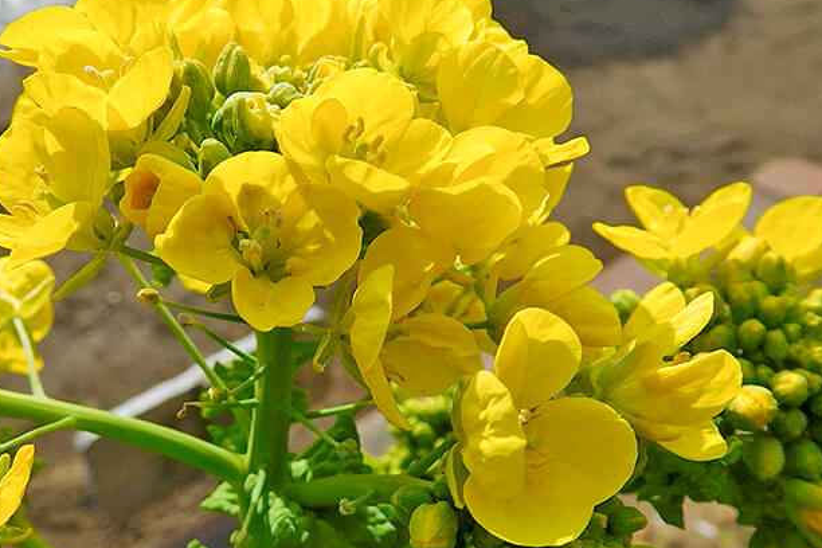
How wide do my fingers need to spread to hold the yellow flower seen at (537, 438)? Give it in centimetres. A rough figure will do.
Roughly 2 cm.
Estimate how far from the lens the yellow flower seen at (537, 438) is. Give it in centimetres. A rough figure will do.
Roughly 12 cm.
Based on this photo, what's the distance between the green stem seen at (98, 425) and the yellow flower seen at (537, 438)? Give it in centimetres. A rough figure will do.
Roughly 4 cm.
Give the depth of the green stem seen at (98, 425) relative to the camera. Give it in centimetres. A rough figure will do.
Roughly 14 cm.
